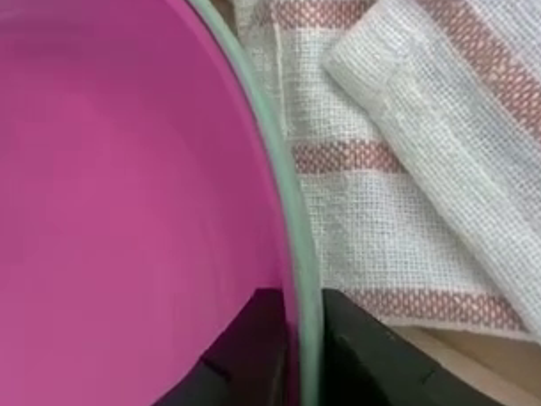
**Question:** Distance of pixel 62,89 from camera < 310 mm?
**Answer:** Yes.

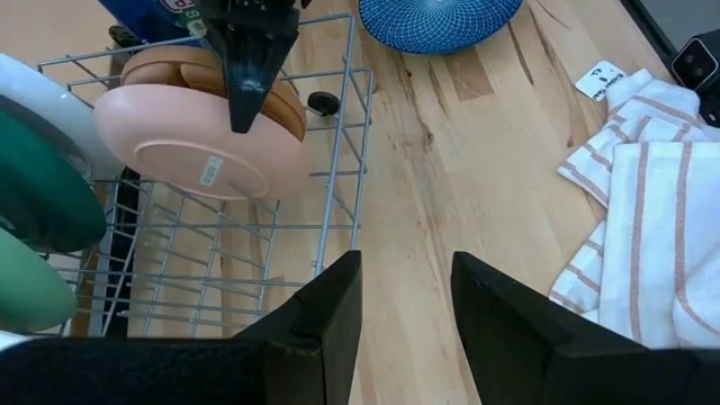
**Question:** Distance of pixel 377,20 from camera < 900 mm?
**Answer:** Yes.

